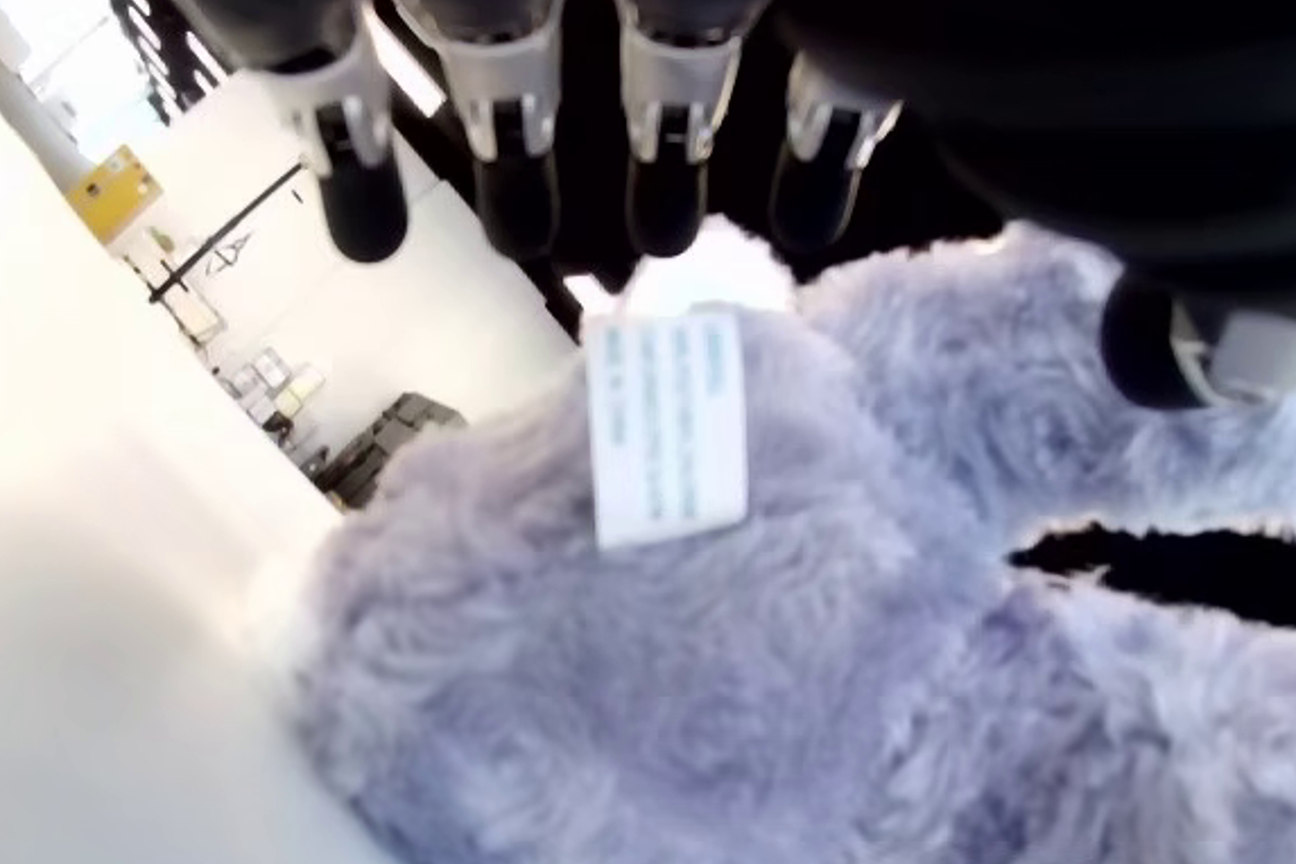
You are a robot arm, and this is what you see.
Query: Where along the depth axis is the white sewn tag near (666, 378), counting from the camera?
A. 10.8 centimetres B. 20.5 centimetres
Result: A.
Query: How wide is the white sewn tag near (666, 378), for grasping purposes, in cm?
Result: 1.8 centimetres
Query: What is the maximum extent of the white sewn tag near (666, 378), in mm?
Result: 25 millimetres
